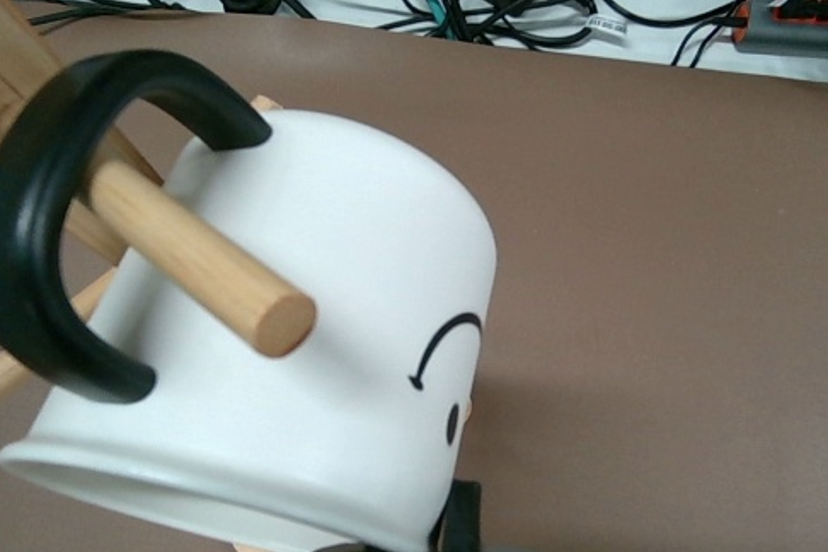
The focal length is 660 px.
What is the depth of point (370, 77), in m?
0.484
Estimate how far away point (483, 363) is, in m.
0.426
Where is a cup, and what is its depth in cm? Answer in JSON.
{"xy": [309, 448], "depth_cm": 12.4}
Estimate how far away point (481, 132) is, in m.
0.476
